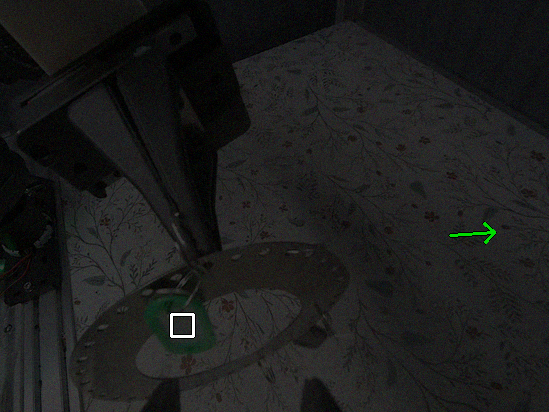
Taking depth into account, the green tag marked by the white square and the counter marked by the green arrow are 0.44 m apart.
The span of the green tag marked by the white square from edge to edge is 0.02 m.
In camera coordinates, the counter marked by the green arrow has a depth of 0.40 m.
